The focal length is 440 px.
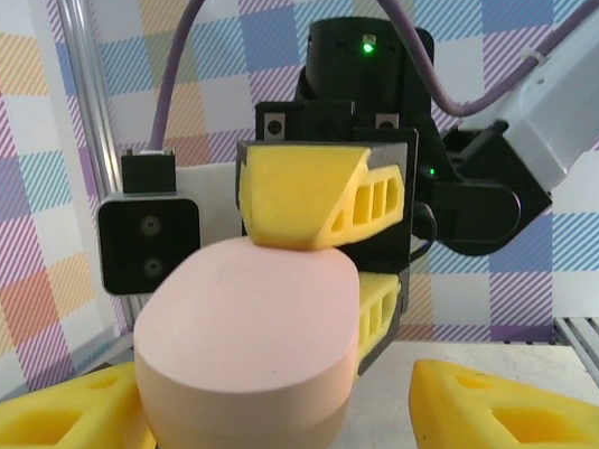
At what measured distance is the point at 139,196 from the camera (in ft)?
0.58

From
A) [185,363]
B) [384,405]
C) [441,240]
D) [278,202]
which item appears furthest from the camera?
[384,405]

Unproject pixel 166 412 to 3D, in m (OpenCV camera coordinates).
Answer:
(-0.020, 0.029, 0.066)

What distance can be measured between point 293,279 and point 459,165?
0.640 feet

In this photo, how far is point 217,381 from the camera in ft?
0.21

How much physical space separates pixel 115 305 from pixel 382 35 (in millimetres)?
765

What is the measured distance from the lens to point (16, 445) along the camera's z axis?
6.1 cm

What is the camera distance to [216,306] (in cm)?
7.7

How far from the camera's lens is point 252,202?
10.6cm

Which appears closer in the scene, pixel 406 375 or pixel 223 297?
pixel 223 297

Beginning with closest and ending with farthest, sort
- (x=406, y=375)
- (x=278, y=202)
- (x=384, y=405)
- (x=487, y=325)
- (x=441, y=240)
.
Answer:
(x=278, y=202) → (x=441, y=240) → (x=384, y=405) → (x=406, y=375) → (x=487, y=325)

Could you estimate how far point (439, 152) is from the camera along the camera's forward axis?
0.791 feet

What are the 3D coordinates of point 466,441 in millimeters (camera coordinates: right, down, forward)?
(26, 34, 70)

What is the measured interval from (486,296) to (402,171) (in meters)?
0.63

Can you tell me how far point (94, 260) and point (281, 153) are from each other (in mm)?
763

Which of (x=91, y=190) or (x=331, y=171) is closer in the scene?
(x=331, y=171)

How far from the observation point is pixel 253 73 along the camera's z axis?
70.7cm

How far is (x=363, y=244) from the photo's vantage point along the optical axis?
17.1 centimetres

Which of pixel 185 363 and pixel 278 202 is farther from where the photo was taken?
pixel 278 202

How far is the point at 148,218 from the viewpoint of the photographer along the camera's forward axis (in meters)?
0.18

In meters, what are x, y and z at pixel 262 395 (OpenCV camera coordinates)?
(-0.005, 0.024, 0.062)

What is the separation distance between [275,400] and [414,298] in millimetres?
705
